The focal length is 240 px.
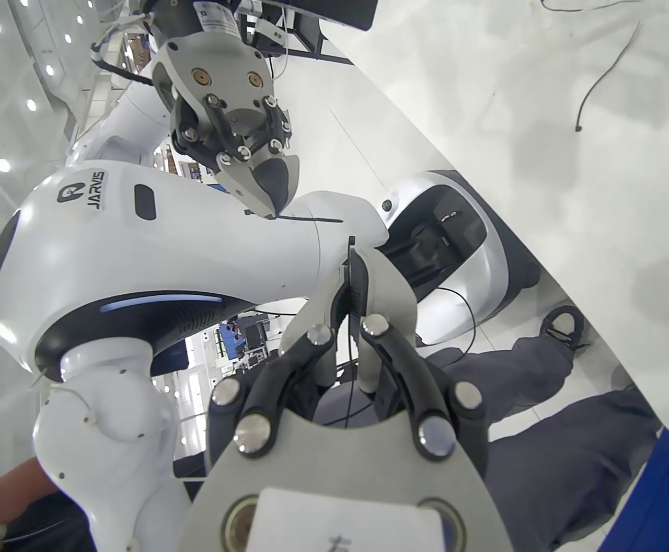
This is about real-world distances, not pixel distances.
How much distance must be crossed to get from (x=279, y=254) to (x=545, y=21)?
0.441 m

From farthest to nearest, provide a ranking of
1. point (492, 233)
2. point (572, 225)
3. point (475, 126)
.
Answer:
point (492, 233) → point (475, 126) → point (572, 225)

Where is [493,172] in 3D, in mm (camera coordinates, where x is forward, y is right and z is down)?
(296, 177, -108)

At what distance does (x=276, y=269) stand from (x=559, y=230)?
0.401m

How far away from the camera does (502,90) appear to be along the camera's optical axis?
0.273 m

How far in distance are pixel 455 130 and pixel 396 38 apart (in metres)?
0.203

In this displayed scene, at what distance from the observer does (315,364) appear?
7.8cm

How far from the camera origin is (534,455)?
411 mm

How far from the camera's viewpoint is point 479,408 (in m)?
0.064

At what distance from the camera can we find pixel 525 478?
1.242 ft

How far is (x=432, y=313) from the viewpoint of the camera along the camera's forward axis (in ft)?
2.840

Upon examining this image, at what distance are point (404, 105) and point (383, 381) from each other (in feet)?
1.428

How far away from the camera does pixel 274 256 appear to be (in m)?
0.415

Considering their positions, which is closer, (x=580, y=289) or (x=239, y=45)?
(x=239, y=45)

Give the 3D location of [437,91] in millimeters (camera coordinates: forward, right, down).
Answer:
(339, 121, -243)

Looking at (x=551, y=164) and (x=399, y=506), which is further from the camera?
(x=551, y=164)

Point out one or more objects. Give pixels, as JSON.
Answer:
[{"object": "zip tie", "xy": [313, 220]}]

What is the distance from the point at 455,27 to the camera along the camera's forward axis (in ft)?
0.998
